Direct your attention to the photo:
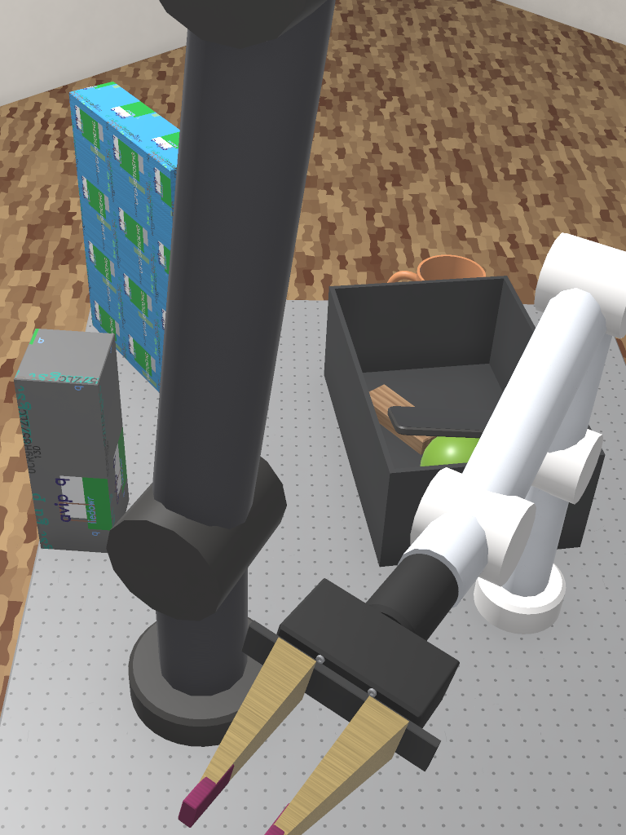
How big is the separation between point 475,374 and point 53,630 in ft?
1.865

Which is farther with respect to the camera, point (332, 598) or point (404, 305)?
point (404, 305)

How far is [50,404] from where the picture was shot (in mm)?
962

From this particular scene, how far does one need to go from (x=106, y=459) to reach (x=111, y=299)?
12.91 inches

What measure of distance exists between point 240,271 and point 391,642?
0.746 feet

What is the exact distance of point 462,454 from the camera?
1077 millimetres

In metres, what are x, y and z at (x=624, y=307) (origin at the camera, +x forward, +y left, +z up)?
(0.800, -0.219, 0.077)

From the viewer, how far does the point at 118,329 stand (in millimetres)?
1295

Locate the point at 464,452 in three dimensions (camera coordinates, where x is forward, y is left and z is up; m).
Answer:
(1.078, -0.143, -0.033)

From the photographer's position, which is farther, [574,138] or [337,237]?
[574,138]

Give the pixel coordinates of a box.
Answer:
(73, 437)

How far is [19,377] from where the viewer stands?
948 mm

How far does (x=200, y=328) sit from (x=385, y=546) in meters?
0.444

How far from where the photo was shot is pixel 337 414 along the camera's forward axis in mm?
1238

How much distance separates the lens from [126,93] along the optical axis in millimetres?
1174

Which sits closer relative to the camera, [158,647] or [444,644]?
[158,647]

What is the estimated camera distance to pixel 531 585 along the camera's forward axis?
39.31 inches

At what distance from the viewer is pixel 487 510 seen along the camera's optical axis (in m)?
0.749
